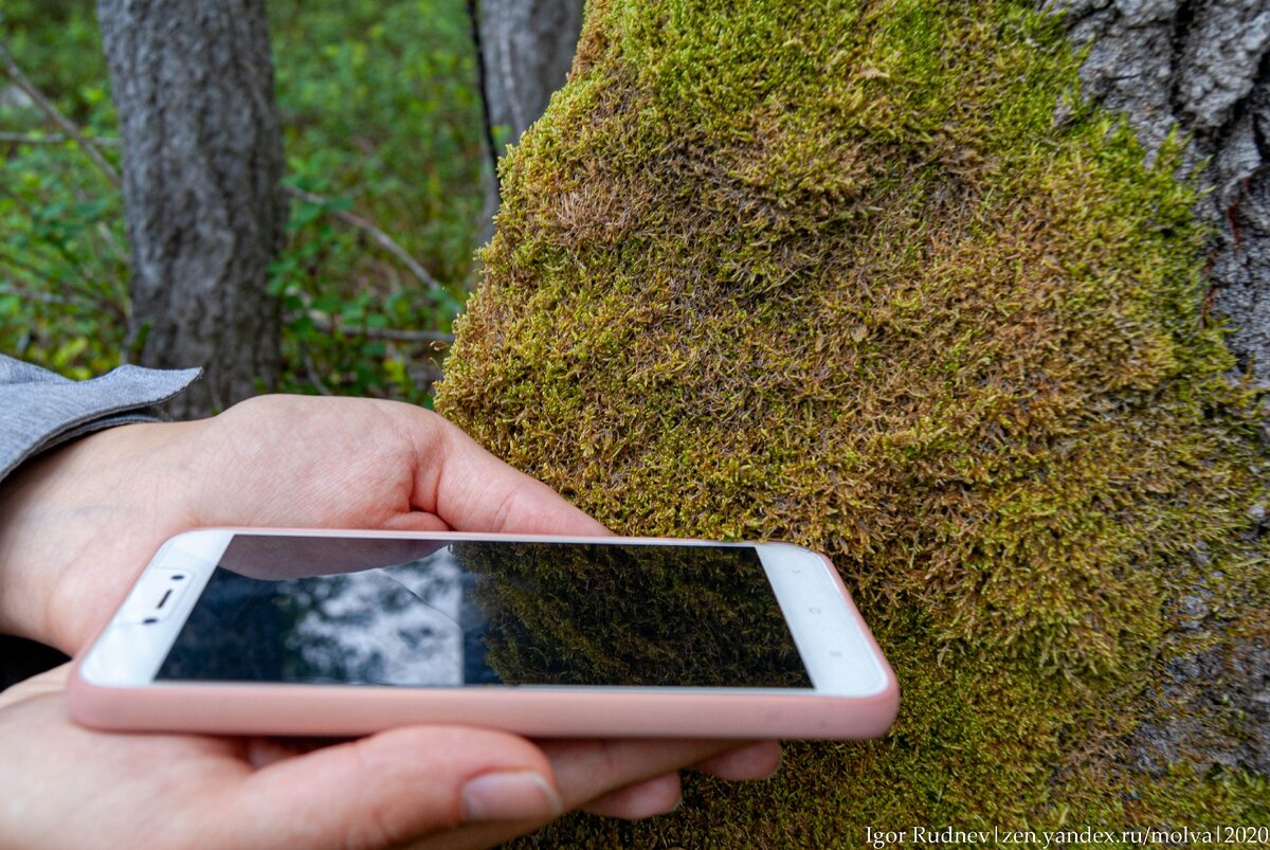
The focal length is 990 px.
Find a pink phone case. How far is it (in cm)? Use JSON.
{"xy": [487, 709], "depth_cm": 16.5}
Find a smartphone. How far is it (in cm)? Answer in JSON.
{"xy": [482, 636], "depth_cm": 18.3}
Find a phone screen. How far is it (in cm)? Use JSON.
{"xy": [485, 616], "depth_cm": 18.9}
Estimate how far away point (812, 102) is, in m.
0.193
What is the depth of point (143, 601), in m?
0.183
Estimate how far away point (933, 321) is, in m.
0.191
